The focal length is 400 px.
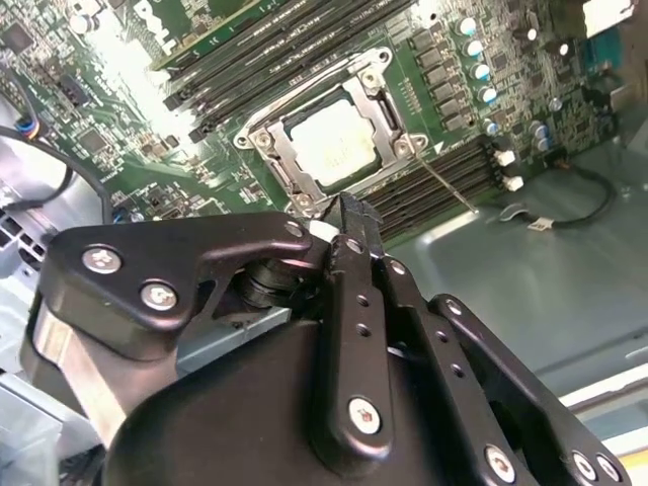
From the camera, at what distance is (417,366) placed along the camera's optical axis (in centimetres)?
8.7

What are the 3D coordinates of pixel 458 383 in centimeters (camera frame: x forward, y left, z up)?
(7.9, -2.7, -2.8)

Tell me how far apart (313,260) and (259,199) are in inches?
6.17

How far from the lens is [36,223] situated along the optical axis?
269 millimetres

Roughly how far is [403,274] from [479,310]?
0.115 m

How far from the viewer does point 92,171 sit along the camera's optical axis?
24.3cm

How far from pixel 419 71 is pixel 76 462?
12.57 inches

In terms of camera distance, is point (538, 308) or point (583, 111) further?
point (583, 111)

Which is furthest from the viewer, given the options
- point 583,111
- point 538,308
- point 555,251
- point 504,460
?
point 583,111

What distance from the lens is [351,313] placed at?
8.6 centimetres

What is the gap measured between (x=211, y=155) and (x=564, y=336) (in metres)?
0.212

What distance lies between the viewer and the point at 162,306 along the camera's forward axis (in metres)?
0.069

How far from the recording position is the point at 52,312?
69mm

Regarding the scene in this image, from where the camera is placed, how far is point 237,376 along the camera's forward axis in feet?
0.219

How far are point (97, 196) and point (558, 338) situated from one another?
281mm

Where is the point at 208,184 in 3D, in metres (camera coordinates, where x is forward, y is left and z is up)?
(0.254, 0.072, 0.036)

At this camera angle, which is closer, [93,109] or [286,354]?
[286,354]

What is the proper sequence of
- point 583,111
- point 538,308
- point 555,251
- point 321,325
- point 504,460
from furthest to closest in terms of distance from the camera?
point 583,111, point 555,251, point 538,308, point 321,325, point 504,460

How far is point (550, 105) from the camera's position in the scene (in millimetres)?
244

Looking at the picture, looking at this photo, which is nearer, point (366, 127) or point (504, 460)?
point (504, 460)

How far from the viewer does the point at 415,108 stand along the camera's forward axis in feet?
0.783

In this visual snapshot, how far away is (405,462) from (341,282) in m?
0.041

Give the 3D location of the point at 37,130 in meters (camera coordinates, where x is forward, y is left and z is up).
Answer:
(0.211, 0.151, 0.059)
